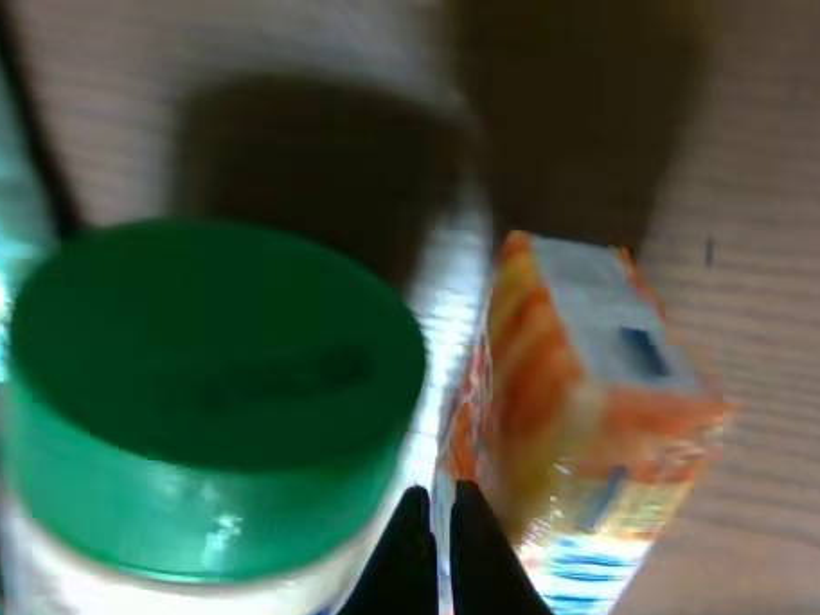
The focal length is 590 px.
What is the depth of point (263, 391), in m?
0.08
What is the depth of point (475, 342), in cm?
13.3
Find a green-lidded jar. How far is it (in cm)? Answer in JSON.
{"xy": [202, 419], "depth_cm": 7.4}
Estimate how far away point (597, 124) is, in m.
0.11
